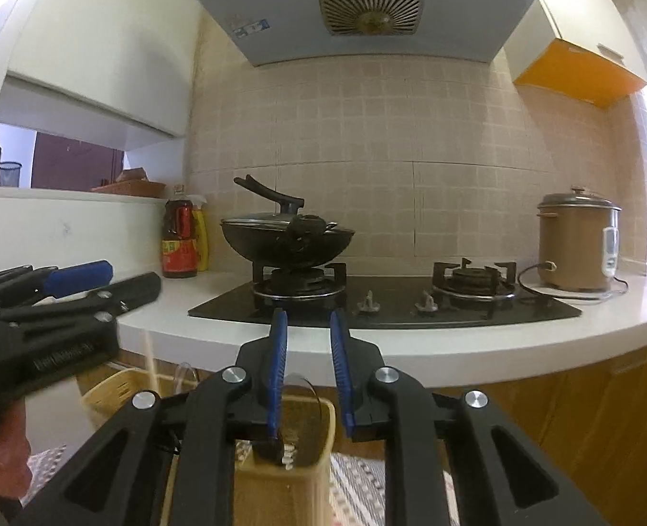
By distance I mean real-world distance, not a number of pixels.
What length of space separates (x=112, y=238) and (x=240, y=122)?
58.9 cm

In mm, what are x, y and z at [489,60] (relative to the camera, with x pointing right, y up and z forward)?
(607, 710, 740)

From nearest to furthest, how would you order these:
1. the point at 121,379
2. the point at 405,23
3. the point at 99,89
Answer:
the point at 121,379 < the point at 99,89 < the point at 405,23

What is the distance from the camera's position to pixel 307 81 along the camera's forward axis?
873 mm

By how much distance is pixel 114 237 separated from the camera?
0.647m

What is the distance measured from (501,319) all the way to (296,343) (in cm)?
33.3

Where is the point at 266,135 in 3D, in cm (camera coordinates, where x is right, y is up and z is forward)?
(-18.9, 43.2, 91.9)

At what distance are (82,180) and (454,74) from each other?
1712 millimetres

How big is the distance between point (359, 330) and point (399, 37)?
93.1 centimetres

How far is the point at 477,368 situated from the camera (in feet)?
1.070

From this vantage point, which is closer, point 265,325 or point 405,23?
point 265,325

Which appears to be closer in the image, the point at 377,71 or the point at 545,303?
the point at 545,303

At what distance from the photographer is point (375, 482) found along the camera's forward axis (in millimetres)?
242

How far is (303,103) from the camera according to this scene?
0.887 meters

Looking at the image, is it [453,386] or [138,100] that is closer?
[453,386]

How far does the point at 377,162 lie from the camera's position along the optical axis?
2.894 feet

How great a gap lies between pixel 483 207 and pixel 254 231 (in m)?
0.731

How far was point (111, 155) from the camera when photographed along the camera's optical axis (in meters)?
1.025

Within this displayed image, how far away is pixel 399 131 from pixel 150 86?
82.8 centimetres

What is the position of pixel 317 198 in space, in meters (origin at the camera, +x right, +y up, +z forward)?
(-0.018, 0.205, 0.924)

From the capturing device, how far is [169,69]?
76.5 cm

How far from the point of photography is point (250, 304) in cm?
55.5

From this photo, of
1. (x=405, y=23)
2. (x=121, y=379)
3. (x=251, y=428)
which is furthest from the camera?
(x=405, y=23)
